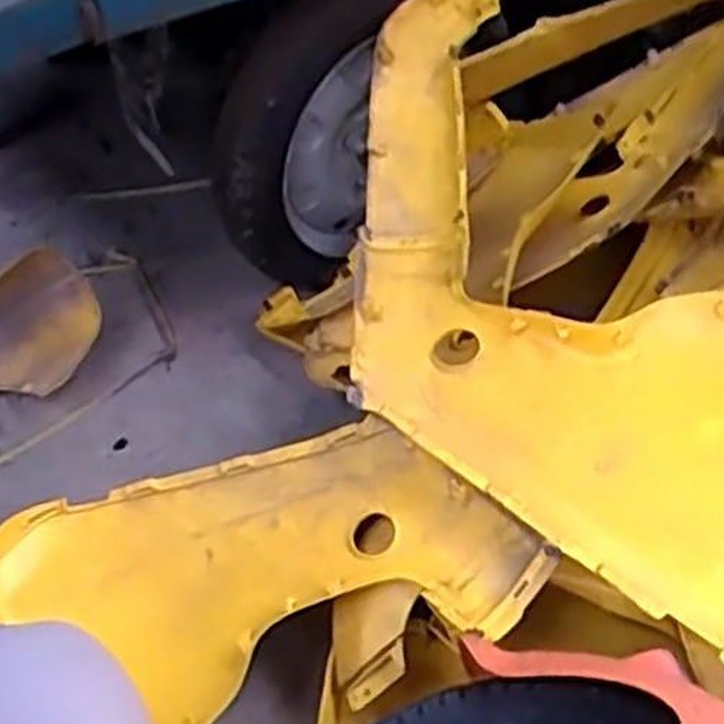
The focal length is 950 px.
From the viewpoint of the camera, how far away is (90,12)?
88.5 centimetres

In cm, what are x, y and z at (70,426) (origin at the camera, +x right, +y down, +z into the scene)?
(-36.8, 8.2, 117.6)

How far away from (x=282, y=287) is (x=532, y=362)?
1.889 ft

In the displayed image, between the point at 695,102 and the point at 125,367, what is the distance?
80.4 centimetres

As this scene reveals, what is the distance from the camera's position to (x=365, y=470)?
0.90 meters

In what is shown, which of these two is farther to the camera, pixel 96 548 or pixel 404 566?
pixel 96 548

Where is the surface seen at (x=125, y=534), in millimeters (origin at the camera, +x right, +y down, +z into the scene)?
(-245, 179, 960)

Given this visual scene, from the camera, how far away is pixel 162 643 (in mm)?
868

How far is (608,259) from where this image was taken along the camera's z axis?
4.027 feet

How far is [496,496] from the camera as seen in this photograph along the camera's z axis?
82.8 centimetres

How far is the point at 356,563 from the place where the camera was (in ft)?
2.86

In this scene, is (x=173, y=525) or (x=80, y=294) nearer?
(x=173, y=525)

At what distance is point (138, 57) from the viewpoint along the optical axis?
117.8 cm

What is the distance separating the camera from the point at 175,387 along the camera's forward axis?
1261 millimetres

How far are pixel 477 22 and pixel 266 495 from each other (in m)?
0.68

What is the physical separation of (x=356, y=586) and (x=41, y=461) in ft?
1.61

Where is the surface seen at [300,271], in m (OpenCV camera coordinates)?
(-0.091, -0.129, 1.387)

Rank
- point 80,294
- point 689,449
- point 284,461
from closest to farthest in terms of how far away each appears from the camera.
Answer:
point 689,449, point 284,461, point 80,294

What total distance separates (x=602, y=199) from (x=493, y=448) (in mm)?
500

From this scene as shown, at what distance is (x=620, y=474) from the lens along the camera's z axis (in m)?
0.84

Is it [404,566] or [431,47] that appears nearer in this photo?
[404,566]

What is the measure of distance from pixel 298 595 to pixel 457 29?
75.3 centimetres

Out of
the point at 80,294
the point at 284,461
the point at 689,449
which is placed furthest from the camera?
the point at 80,294
